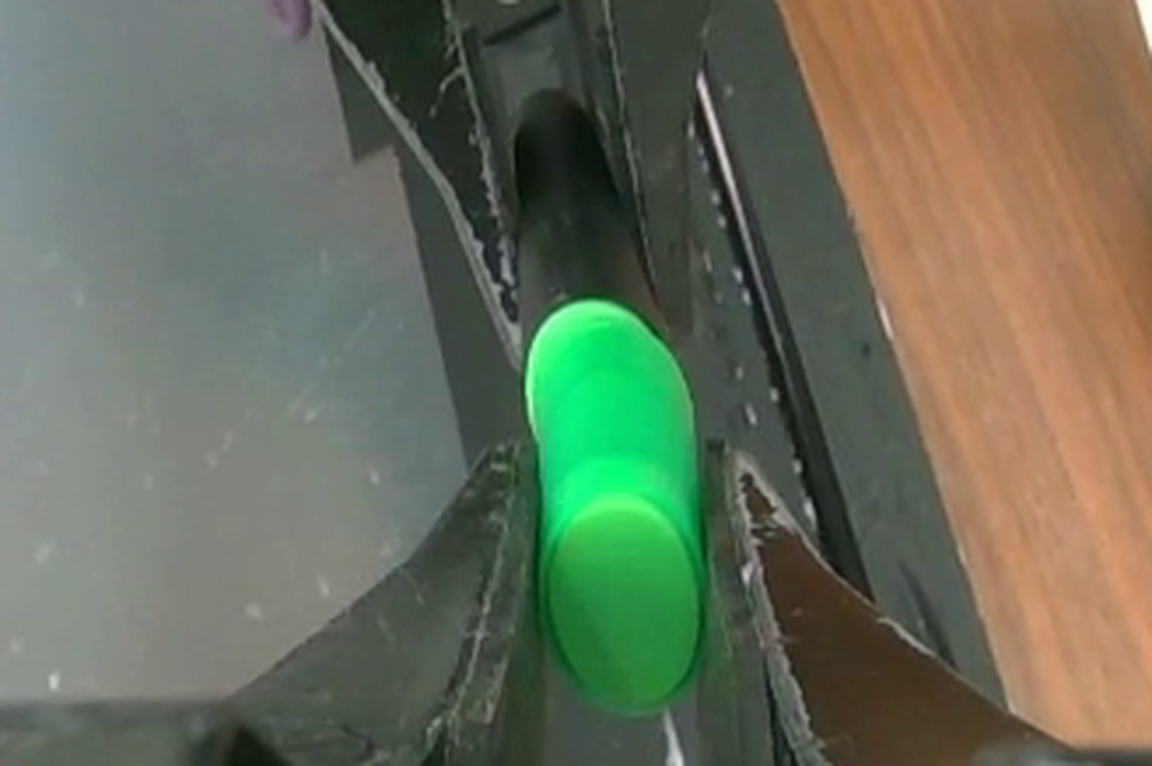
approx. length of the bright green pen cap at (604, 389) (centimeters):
4
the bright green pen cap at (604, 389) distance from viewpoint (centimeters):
13
